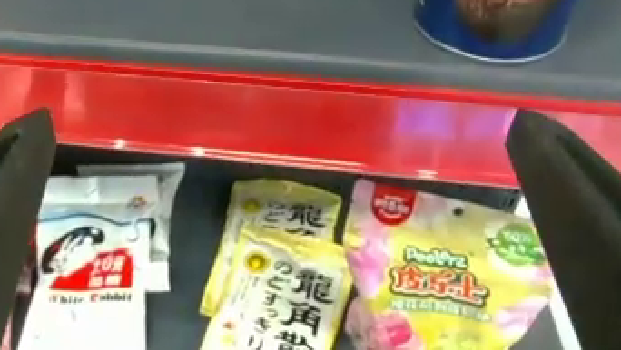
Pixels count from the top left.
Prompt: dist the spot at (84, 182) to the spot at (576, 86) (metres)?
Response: Best guess: 0.563 metres.

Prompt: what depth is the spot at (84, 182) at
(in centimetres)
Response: 67.8 centimetres from the camera.

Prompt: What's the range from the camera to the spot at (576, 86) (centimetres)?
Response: 25.7 centimetres from the camera.

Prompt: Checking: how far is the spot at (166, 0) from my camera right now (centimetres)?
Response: Roughly 29.4 centimetres.

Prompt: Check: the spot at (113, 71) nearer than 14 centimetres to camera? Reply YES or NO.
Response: NO.

